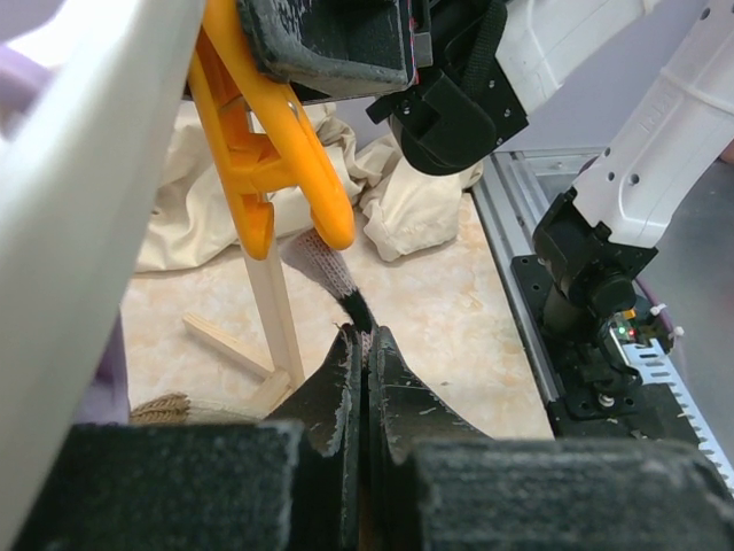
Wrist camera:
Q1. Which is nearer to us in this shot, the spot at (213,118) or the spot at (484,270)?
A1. spot at (213,118)

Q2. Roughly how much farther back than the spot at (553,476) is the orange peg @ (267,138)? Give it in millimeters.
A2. 65

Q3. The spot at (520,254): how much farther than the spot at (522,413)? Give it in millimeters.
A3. 134

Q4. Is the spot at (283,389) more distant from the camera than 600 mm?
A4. No.

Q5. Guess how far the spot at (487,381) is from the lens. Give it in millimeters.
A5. 466

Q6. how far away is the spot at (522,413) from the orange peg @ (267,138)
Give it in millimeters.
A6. 410

